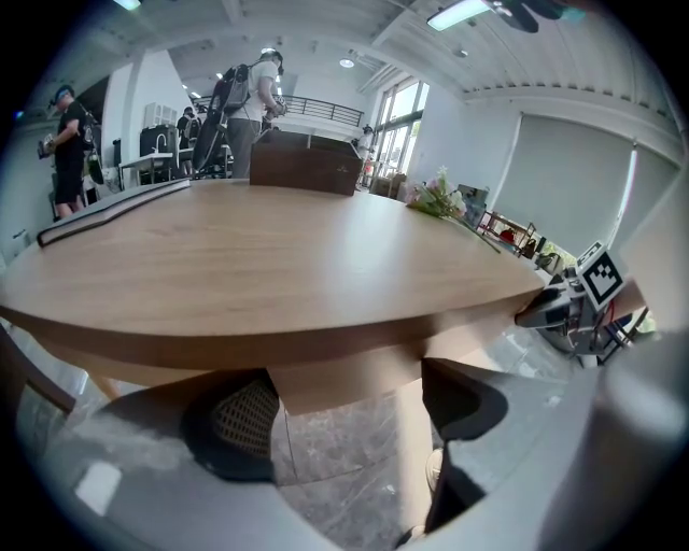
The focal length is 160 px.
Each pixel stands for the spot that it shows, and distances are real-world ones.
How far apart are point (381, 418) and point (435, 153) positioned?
4.03 m

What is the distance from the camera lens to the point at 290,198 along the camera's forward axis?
133 millimetres

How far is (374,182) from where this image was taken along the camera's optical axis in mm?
3393

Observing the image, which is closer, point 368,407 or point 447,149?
point 368,407

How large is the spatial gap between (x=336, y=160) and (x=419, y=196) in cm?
22.7

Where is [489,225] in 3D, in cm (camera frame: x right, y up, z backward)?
(208.7, 85.1, -194.6)

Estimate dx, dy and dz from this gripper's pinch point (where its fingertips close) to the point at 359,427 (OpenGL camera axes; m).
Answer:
(0.012, -0.312, -0.214)

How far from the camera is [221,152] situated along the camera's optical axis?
134.3cm

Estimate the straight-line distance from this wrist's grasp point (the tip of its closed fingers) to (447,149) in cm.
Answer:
385.2

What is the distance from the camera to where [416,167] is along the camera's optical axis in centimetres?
305.7

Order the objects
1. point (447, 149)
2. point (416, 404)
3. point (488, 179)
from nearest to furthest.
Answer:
point (416, 404), point (488, 179), point (447, 149)

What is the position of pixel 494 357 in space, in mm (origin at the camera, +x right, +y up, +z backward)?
(703, -374, -596)

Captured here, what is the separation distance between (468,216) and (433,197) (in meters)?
2.27

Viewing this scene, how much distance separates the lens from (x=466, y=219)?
193.5 centimetres

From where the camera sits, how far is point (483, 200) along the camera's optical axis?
1.87 meters

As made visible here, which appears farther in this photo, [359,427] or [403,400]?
[403,400]

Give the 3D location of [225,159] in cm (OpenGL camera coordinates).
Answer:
(-152.9, 149.0, -141.0)

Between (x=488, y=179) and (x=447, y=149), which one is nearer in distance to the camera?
(x=488, y=179)

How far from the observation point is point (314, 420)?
1.048 ft

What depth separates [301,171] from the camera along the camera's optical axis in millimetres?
236

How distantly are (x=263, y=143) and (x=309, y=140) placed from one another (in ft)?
0.32

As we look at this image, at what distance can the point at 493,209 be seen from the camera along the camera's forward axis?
1.89 metres

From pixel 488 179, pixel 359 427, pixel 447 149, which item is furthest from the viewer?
pixel 447 149

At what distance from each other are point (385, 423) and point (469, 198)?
101.38 inches

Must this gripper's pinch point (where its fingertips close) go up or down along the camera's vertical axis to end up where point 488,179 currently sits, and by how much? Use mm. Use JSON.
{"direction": "up", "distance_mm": 1658}

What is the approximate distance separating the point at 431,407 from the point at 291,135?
464 millimetres
